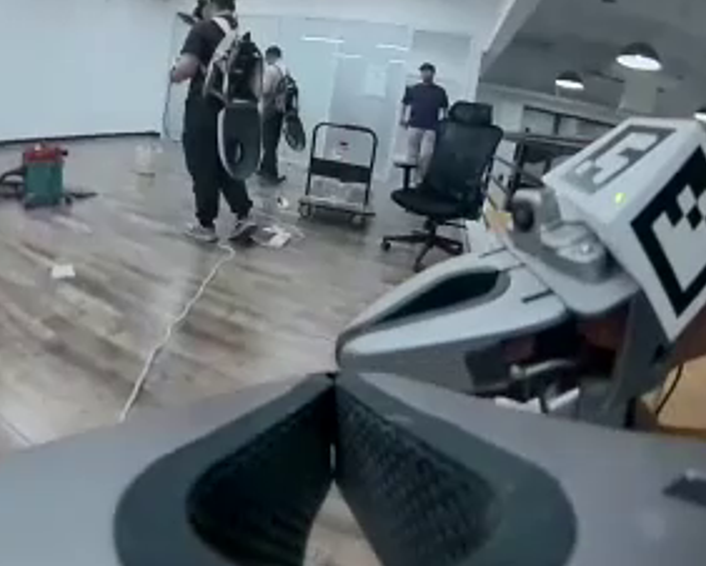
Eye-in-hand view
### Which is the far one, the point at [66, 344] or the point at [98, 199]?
point at [98, 199]

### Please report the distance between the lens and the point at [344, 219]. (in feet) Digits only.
11.0

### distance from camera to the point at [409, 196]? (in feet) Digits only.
8.3

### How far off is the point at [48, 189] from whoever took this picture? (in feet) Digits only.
7.5

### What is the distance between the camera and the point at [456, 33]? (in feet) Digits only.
15.1

